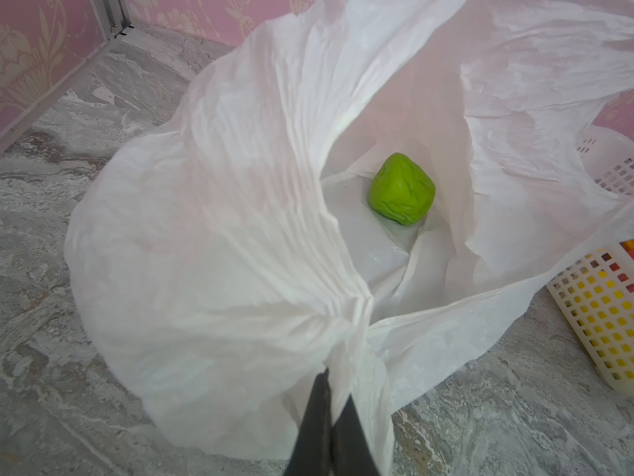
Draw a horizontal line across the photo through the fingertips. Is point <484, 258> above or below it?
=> above
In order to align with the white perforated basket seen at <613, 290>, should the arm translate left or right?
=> right
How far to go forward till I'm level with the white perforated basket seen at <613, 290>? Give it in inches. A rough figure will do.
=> approx. 6 in
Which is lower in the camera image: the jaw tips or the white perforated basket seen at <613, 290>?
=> the jaw tips
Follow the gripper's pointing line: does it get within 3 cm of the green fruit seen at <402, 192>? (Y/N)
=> N
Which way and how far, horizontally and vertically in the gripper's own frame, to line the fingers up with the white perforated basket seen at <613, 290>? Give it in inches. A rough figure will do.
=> right: 11 in, down: 3 in
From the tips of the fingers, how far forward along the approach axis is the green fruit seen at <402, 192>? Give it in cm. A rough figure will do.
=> approx. 23 cm
